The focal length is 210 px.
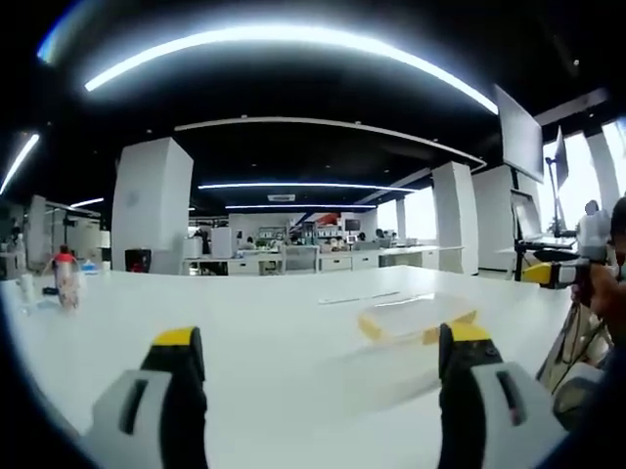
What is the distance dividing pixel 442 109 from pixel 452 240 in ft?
9.22

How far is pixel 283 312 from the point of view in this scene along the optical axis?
539mm

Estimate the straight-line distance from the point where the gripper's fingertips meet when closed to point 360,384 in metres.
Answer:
0.18

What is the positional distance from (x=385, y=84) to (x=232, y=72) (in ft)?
6.16

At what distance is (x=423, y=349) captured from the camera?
0.904 feet

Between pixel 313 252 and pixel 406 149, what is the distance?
306.3 cm

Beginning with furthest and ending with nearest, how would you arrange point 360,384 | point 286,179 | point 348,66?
point 286,179 → point 348,66 → point 360,384

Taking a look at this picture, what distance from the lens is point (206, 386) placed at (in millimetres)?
186

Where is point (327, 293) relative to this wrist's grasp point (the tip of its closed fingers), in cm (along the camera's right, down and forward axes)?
(3.7, 16.9, 61.1)

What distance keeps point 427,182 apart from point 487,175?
2.00 metres

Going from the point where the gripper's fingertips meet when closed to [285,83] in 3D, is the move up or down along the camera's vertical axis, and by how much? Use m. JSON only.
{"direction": "up", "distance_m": 1.882}

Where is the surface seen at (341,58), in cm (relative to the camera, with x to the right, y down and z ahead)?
(26.3, -191.4, 162.4)

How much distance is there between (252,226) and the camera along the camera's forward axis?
5516 mm

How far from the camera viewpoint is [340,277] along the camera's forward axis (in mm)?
1084

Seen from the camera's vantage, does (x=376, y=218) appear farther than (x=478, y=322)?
Yes

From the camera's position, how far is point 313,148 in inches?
146.32

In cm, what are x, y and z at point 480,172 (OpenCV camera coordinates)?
(446.4, -168.1, 414.3)

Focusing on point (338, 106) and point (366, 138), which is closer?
point (338, 106)

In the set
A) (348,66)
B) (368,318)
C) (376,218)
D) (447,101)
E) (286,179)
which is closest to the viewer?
(368,318)

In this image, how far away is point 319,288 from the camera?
822 mm

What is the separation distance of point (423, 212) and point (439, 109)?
164.51 inches

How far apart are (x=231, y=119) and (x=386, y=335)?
2973mm

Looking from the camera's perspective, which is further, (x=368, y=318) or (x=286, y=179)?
(x=286, y=179)

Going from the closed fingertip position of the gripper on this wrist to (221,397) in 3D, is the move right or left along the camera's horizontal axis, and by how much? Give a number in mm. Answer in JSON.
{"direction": "left", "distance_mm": 115}

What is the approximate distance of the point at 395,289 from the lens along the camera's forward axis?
2.380 ft

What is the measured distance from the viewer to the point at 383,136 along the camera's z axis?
3.33 metres

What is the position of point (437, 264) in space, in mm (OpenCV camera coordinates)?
(1972, 501, 2955)
